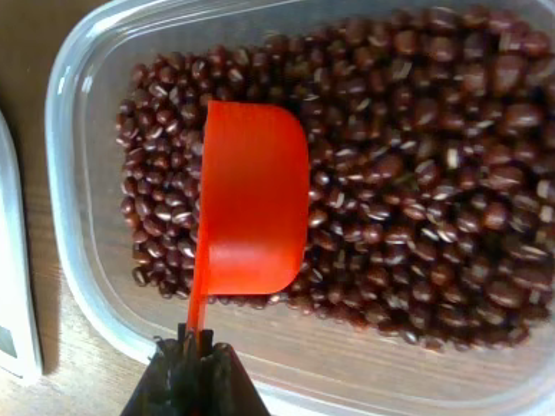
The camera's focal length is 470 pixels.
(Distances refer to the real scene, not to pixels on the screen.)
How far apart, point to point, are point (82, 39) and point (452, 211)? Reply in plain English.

The vector from point (82, 39) to point (452, 211) has a length of 0.121 meters.

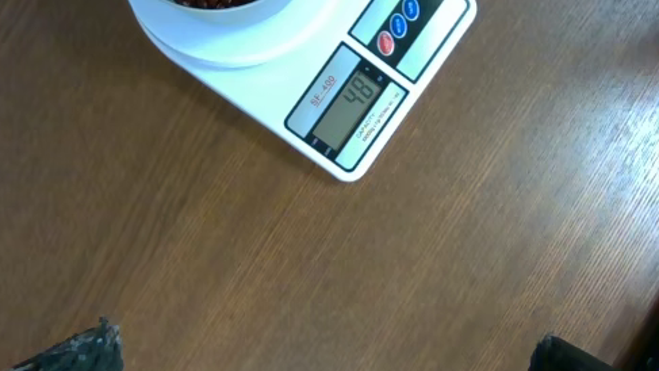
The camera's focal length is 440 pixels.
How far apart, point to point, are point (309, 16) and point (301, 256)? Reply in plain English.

The vector from point (309, 16) to point (301, 256) has a length of 0.158 meters.

